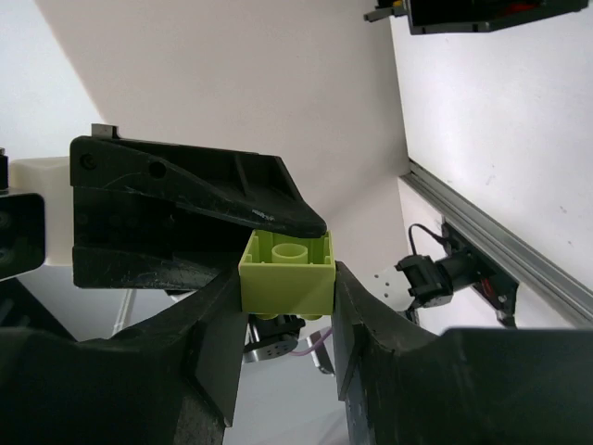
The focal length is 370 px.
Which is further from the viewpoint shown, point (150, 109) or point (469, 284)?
point (150, 109)

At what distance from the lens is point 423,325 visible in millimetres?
1128

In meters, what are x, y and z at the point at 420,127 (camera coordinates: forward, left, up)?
(0.671, -0.214, 0.171)

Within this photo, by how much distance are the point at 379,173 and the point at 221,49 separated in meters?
0.427

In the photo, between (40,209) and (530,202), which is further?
(530,202)

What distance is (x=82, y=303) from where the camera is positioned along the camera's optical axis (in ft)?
8.439

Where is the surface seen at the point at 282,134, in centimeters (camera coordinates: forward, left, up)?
(75.0, 4.6, 17.5)

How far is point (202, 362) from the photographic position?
79mm

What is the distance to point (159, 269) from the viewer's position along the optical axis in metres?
0.174

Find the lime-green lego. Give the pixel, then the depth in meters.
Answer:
(287, 269), 0.116 meters

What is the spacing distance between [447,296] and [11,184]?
1.919 ft

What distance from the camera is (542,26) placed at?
0.345 meters

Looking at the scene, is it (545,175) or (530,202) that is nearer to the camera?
(545,175)

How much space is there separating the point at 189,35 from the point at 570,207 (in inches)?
24.67

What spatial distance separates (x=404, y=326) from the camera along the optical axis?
3.12 inches

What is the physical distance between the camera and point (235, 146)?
740 mm

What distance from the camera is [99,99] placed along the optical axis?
2.116 ft

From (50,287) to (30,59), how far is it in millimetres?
1563
